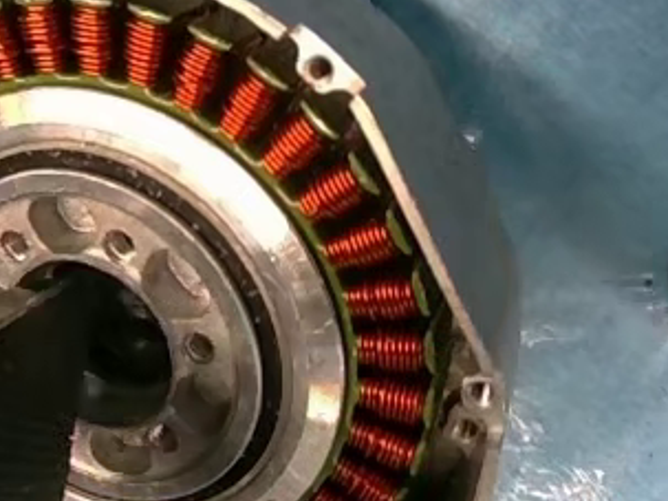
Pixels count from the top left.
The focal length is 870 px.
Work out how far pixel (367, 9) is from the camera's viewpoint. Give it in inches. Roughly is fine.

4 inches

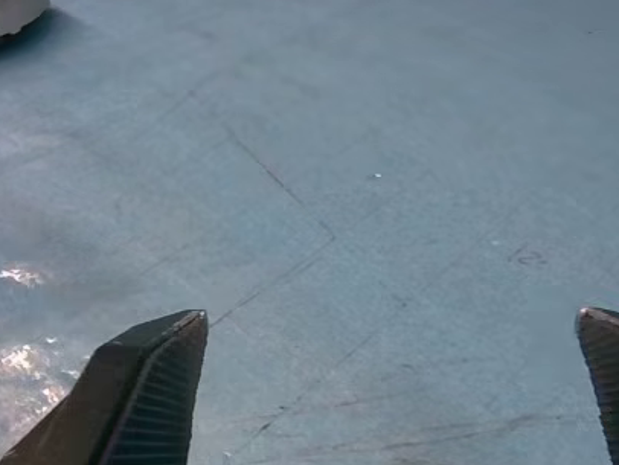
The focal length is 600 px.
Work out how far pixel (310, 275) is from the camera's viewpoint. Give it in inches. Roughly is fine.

8 inches

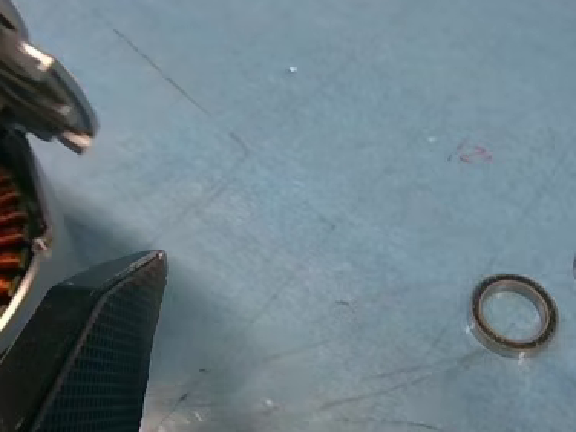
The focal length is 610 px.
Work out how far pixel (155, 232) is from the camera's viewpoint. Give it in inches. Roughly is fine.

6 inches

